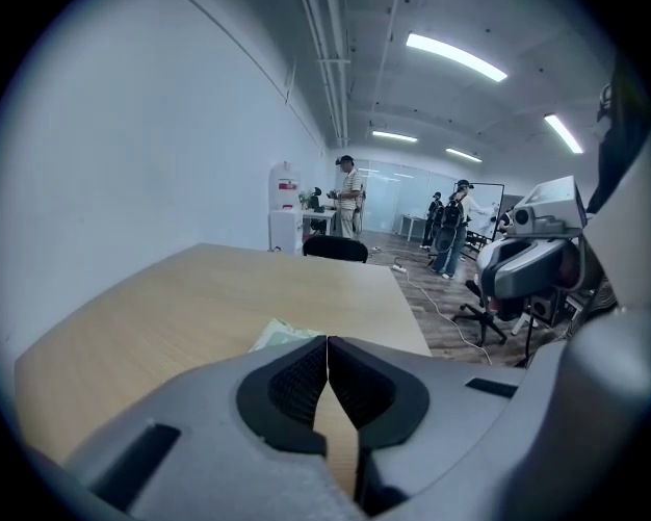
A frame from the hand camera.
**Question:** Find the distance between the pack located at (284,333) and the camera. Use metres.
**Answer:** 0.243 m

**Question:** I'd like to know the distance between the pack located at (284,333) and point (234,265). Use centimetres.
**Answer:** 44.7 cm

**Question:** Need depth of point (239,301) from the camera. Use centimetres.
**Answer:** 39.0 cm

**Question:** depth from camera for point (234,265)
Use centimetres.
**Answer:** 56.8 cm

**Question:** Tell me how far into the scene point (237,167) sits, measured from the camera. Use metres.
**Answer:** 0.983 m

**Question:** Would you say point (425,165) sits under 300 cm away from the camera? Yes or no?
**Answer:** No

